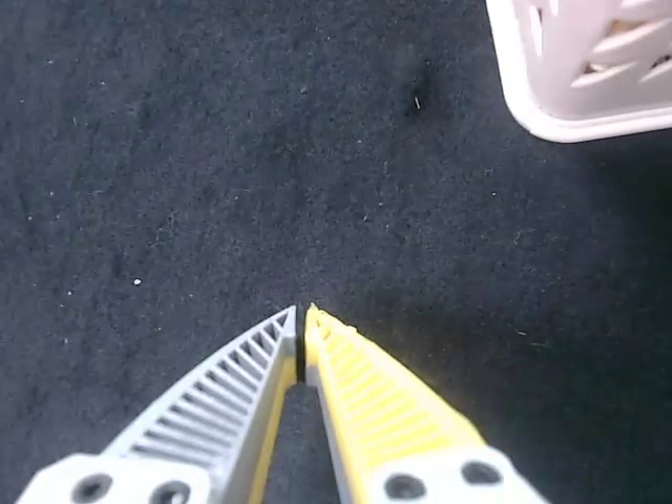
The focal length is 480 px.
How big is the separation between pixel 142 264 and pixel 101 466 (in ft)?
0.327

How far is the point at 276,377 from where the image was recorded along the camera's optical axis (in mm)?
109

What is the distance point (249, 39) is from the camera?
0.178m

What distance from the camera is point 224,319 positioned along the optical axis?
0.157m

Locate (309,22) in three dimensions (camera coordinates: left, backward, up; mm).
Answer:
(6, -175, 81)

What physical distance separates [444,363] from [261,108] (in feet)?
0.348

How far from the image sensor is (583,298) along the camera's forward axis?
0.457ft

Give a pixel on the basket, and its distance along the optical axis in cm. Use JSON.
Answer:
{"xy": [588, 75], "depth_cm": 12.4}

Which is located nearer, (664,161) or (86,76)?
(664,161)

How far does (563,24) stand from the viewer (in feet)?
0.372

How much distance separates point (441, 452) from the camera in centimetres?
8.2

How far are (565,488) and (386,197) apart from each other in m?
0.097

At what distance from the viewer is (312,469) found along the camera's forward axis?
14.2 cm

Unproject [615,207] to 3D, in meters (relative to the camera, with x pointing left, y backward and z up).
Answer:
(-0.087, -0.143, 0.011)

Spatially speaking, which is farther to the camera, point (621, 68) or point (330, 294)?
point (330, 294)

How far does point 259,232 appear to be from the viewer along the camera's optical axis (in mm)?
161

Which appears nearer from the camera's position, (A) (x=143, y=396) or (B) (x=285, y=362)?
(B) (x=285, y=362)

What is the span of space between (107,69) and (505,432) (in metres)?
0.188
